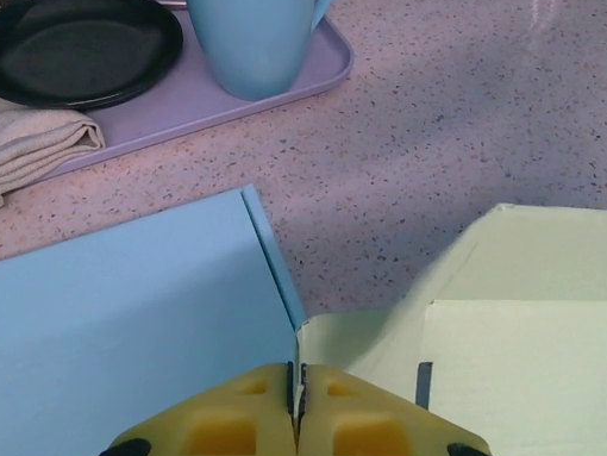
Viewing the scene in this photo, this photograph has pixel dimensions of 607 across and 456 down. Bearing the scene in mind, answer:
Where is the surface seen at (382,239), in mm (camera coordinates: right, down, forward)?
(45, 7, 266)

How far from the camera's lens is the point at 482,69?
0.346 metres

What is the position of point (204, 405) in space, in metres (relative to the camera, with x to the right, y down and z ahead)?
(-0.016, 0.028, 0.072)

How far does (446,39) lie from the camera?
36.6 centimetres

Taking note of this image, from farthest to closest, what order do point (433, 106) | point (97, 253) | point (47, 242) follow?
point (433, 106)
point (47, 242)
point (97, 253)

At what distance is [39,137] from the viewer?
10.55 inches

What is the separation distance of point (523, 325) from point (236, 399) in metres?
0.108

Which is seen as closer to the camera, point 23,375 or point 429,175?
point 23,375

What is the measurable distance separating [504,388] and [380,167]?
0.173 metres

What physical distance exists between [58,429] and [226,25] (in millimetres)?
221

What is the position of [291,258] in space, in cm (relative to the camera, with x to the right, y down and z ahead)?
(-0.7, 1.7, 25.9)

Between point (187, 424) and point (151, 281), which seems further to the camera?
point (151, 281)

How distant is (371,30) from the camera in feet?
1.225

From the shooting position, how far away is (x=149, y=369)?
0.603 ft

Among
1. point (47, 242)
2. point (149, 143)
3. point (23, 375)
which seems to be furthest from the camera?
point (149, 143)

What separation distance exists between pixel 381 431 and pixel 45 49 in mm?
368

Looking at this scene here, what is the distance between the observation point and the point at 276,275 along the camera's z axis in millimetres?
206

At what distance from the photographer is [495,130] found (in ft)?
1.021

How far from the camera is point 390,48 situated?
36.1 cm

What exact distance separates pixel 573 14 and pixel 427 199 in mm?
240

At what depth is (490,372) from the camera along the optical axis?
146 millimetres

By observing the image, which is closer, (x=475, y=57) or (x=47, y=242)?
(x=47, y=242)

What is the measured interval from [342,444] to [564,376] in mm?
118
